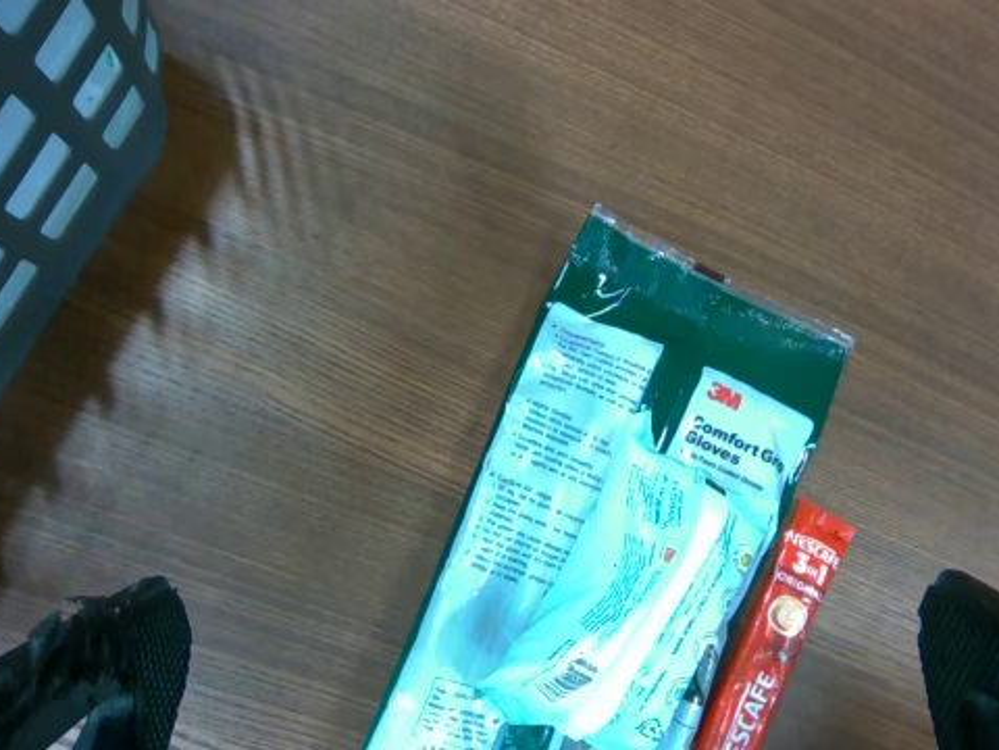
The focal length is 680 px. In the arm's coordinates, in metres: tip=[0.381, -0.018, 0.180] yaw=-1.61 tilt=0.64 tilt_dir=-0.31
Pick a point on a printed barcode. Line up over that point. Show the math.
Printed barcode: pixel (579, 673)
Going straight down, the gripper lands at: (478, 528)
Gap right in the image: about 0.036 m
Gap up in the image: about -0.050 m
Image right, in the arm's axes = (cos(yaw), sin(yaw)) = (cos(-1.61), sin(-1.61)) = (-0.039, -0.999)
Image up, in the arm's axes = (-sin(yaw), cos(yaw)) = (0.999, -0.039)
Move = gap right * image right + gap up * image up = 0.036 * (-0.039, -0.999) + (-0.050) * (0.999, -0.039) = (-0.051, -0.034) m
Goal = tip + move = (0.381, -0.018) + (-0.051, -0.034) = (0.330, -0.052) m
Length of the move = sqrt((-0.051)^2 + (-0.034)^2) = 0.061 m
Lined up to begin with (within 0.02 m)? 0.061 >= 0.02, so no
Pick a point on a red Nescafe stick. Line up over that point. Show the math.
Red Nescafe stick: pixel (821, 534)
Going straight down, the gripper lands at: (478, 528)
Gap right in the image: about 0.154 m
Gap up in the image: about -0.004 m
Image right, in the arm's axes = (cos(yaw), sin(yaw)) = (cos(-1.61), sin(-1.61)) = (-0.039, -0.999)
Image up, in the arm's axes = (-sin(yaw), cos(yaw)) = (0.999, -0.039)
Move = gap right * image right + gap up * image up = 0.154 * (-0.039, -0.999) + (-0.004) * (0.999, -0.039) = (-0.010, -0.154) m
Goal = tip + move = (0.381, -0.018) + (-0.010, -0.154) = (0.371, -0.172) m
Length of the move = sqrt((-0.010)^2 + (-0.154)^2) = 0.154 m
Lined up to begin with (within 0.02 m)? 0.154 >= 0.02, so no
